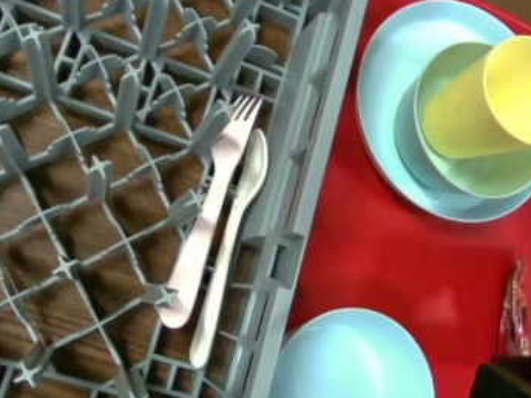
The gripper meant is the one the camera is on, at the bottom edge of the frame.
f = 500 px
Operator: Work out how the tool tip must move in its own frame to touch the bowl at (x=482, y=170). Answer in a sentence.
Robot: It's 19.6 cm right, 6.9 cm down and 29.2 cm forward in the gripper's frame.
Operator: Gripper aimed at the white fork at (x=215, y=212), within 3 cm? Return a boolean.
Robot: false
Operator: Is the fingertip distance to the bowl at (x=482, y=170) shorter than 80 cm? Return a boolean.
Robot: true
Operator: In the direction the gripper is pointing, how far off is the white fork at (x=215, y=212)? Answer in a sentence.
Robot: Depth-wise, along the approach, the white fork at (x=215, y=212) lies in front of the fingers by 21.5 cm.
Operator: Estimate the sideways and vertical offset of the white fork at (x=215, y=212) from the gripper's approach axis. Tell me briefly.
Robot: It's 0.9 cm left and 6.8 cm down.
